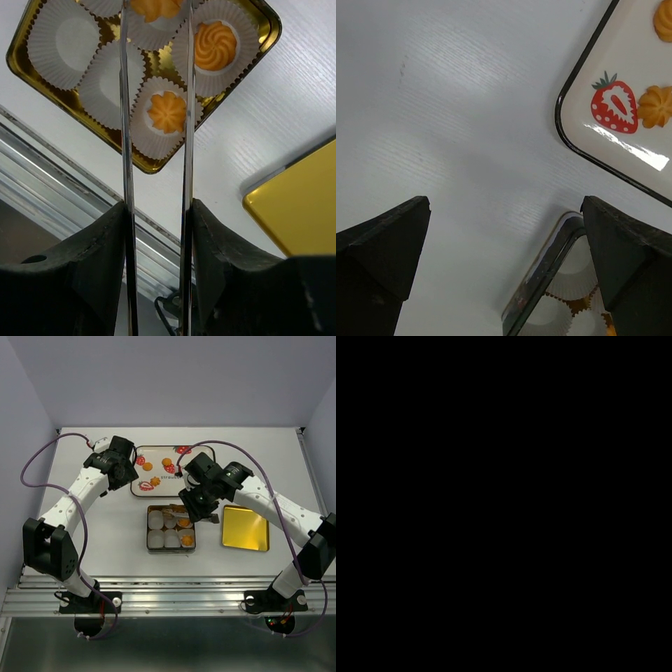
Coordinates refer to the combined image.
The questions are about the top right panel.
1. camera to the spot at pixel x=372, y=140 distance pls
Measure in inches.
Approx. 11.2 inches
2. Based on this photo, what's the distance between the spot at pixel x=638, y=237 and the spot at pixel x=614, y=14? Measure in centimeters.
Approx. 24.9 centimeters
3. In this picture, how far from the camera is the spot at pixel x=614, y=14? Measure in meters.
Approx. 0.260 meters
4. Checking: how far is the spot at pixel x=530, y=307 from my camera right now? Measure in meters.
Approx. 0.282 meters
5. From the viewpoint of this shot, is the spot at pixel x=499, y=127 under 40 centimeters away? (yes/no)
Yes
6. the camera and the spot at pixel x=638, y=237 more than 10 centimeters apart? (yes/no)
No
